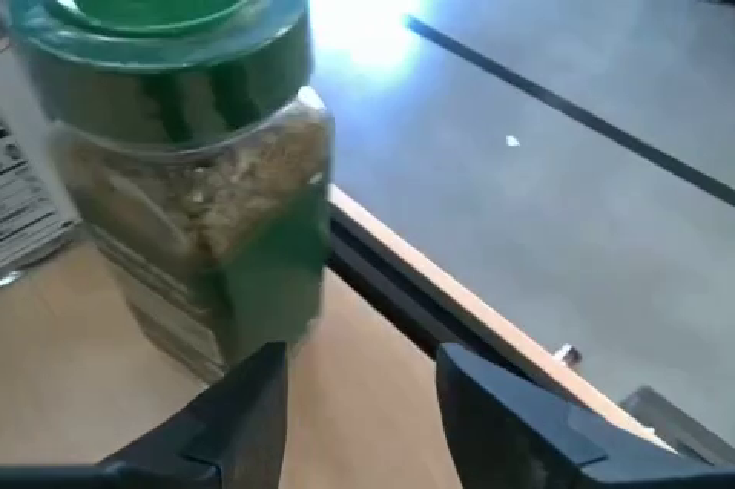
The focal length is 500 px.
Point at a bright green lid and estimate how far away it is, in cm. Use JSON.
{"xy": [161, 71], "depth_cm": 6.9}
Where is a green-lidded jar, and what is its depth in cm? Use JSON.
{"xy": [192, 137], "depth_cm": 7.8}
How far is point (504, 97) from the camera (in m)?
1.633
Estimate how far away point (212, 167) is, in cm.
8.5
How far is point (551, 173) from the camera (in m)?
1.430
